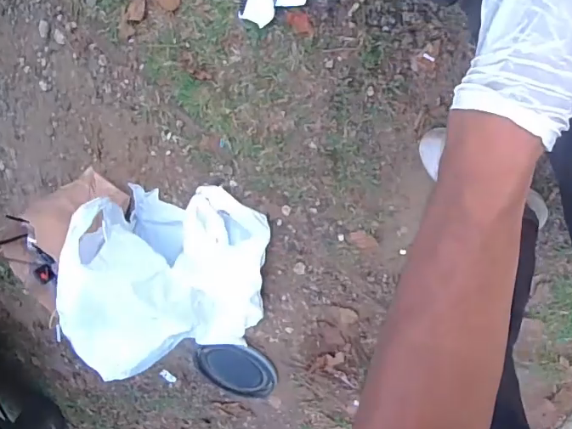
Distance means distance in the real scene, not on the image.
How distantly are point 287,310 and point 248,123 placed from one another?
0.57 metres

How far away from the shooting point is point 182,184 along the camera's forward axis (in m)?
1.29

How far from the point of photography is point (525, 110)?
0.22m

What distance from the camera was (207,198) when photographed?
1.18 m

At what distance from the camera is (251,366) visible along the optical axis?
63.69 inches

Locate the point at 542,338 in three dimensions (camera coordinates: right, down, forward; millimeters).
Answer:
(644, 336, 1211)

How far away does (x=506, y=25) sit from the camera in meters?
0.23

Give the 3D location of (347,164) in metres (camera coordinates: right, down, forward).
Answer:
(0.128, -0.104, 1.087)

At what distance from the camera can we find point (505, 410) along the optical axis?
56.2 cm

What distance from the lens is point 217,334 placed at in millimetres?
1422

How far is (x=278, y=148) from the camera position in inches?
44.41

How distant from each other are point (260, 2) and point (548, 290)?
91.2 centimetres

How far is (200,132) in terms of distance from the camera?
116.3cm

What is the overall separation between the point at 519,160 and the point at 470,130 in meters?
0.03

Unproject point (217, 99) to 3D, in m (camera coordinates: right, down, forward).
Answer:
(-0.155, -0.238, 1.101)
